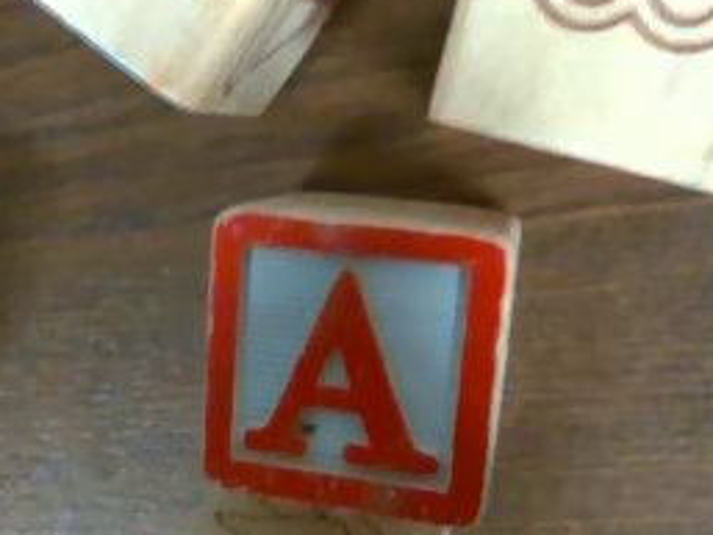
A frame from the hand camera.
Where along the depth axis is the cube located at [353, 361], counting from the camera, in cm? 8.9 cm
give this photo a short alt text wooden alphabet block beside two others
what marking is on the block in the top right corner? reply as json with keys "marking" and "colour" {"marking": "wavy, scalloped lines", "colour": "reddish brown"}
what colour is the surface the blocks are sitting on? dark brown
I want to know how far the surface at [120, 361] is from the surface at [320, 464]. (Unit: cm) 5.0 cm
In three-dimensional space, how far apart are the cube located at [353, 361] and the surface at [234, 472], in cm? 1.8 cm
